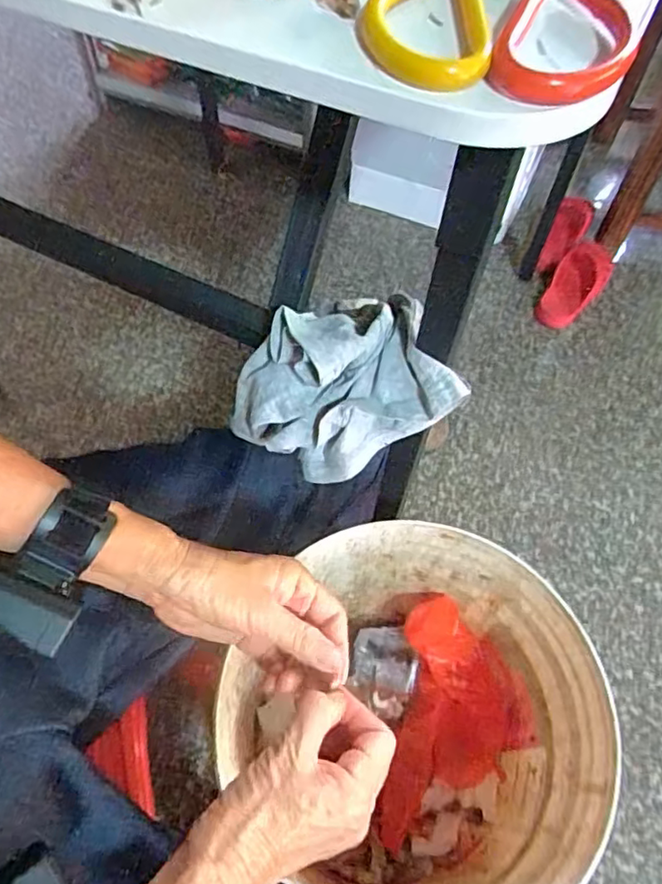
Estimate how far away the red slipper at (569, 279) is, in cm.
107.7
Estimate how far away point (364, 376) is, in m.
0.394
